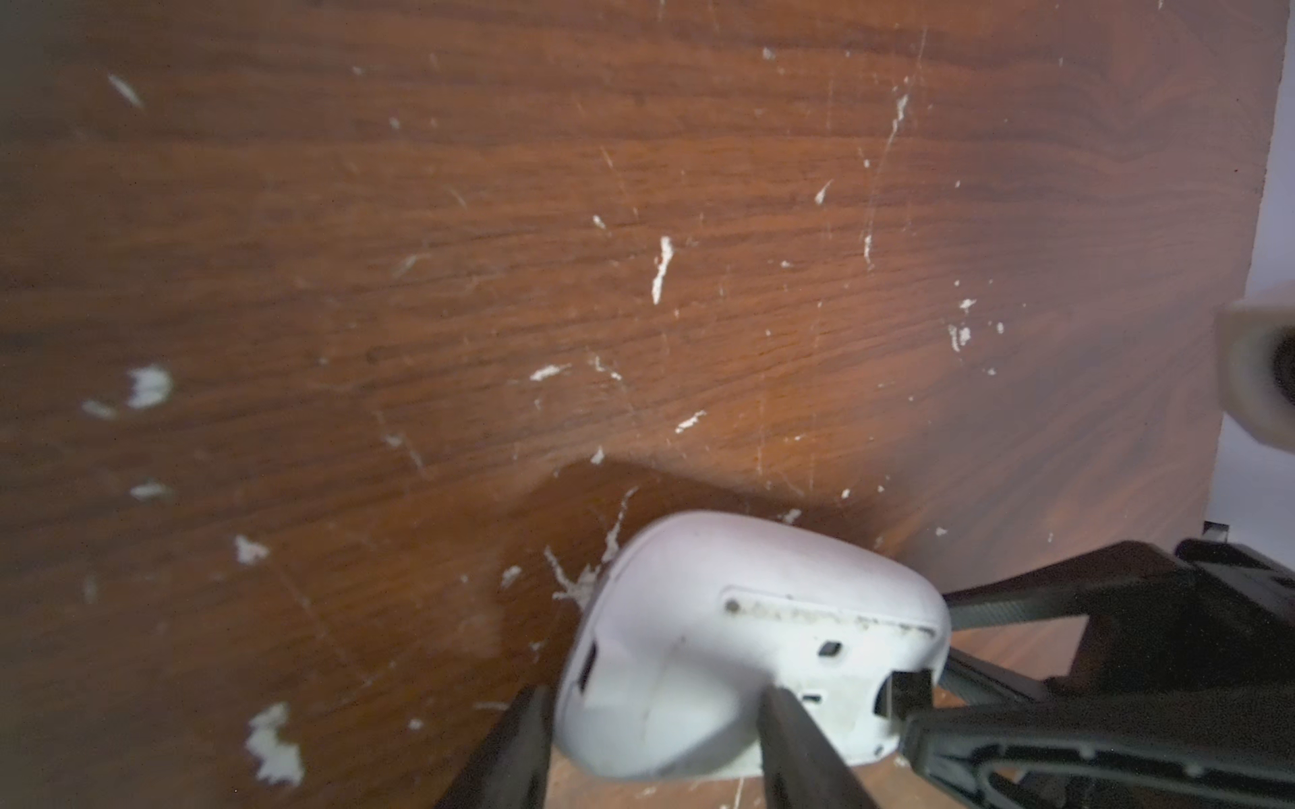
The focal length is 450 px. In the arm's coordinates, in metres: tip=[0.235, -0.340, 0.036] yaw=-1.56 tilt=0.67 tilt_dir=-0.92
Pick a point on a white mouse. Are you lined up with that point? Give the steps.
White mouse: pixel (730, 605)
Going straight down, the gripper lands at: (648, 684)
Offset right in the picture ≈ 0.013 m
Offset up in the picture ≈ 0.017 m
Picture right, in the arm's axes = (cos(yaw), sin(yaw)) = (cos(-1.56), sin(-1.56)) = (0.011, -1.000)
Picture up, in the arm's axes = (-sin(yaw), cos(yaw)) = (1.000, 0.011)
Move = offset right * picture right + offset up * picture up = 0.013 * (0.011, -1.000) + 0.017 * (1.000, 0.011) = (0.017, -0.013) m
New position = tip + move = (0.235, -0.340) + (0.017, -0.013) = (0.252, -0.353) m
Distance to move = sqrt(0.017^2 + (-0.013)^2) = 0.021 m
Lined up (within 0.02 m)? 0.021 >= 0.02, so no
